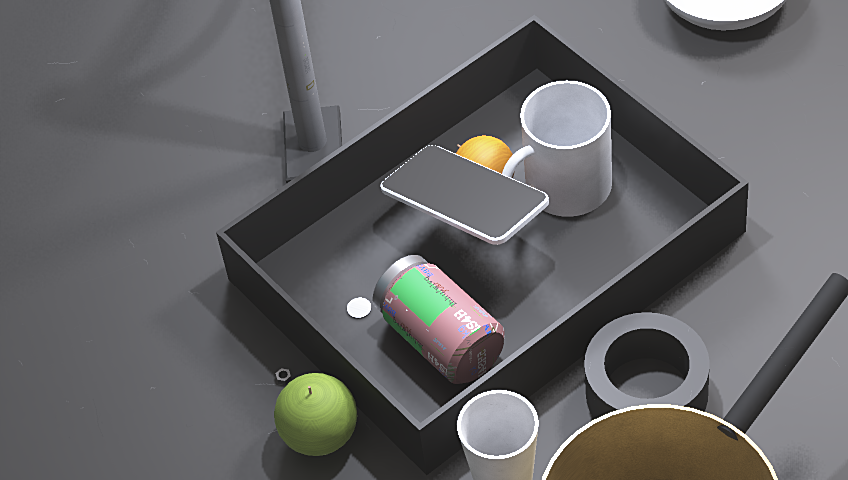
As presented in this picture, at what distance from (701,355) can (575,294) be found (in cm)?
15.9

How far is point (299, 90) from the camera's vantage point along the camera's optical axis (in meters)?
2.041

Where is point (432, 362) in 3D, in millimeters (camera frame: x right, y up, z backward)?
(8, -111, -1921)

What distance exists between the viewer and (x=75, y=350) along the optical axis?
2007mm

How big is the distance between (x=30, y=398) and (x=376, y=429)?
0.330 metres

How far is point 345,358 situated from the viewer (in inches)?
74.19

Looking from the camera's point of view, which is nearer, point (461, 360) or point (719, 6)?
point (461, 360)

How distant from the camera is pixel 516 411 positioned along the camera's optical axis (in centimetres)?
182.4

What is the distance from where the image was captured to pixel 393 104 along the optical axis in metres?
2.164

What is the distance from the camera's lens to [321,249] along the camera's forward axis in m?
2.053

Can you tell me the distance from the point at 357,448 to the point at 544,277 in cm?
25.1

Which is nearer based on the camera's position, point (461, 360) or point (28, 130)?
point (461, 360)

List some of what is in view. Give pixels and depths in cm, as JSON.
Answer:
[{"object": "cup", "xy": [499, 435], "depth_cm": 185.6}, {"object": "jar", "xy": [438, 319], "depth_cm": 190.8}]

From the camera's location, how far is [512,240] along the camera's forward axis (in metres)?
2.040

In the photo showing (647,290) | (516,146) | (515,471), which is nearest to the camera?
(515,471)

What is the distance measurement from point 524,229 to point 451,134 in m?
0.144

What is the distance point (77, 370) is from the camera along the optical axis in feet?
6.539

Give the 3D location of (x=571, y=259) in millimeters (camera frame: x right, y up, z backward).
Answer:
(141, -19, -2020)
